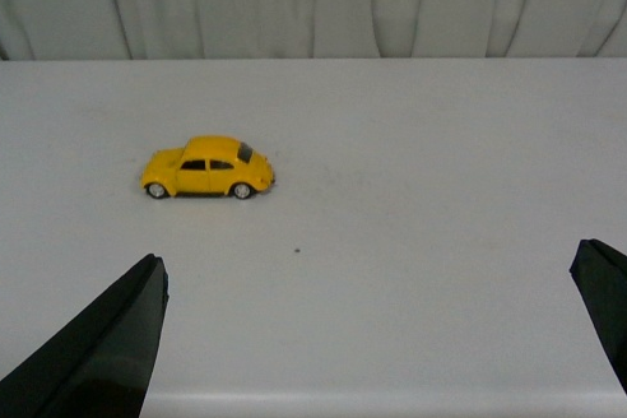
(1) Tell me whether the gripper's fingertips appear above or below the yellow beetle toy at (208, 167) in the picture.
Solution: In the picture, the gripper's fingertips are below the yellow beetle toy at (208, 167).
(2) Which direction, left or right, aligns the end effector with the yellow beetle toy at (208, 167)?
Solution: Relative to my fingers, the yellow beetle toy at (208, 167) is on my left.
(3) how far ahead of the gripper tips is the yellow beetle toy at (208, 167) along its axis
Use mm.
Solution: The fingertips would draw even with the yellow beetle toy at (208, 167) after a forward move of 297 mm.
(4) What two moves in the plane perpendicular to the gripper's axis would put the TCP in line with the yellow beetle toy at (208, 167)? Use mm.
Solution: The sideways and vertical offset from the gripper's axis to the yellow beetle toy at (208, 167) is 96 mm to the left and 170 mm down.
